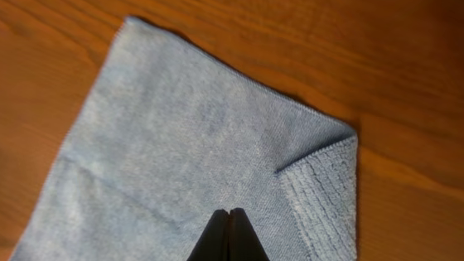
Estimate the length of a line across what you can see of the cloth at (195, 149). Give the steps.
True size ~ 26.2 cm
Opposite edges: (60, 149), (355, 149)
Size in the image = 355 - 60 = 295 px
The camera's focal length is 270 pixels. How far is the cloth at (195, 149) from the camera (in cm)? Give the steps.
Depth = focal length * true size / size in the image = 270 * 26.2 / 295 = 24.0 cm
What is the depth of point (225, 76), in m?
0.231
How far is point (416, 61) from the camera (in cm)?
21.4
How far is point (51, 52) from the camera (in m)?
0.250
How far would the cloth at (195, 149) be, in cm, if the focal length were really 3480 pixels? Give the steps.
Depth = focal length * true size / size in the image = 3480 * 26.2 / 295 = 309.1 cm
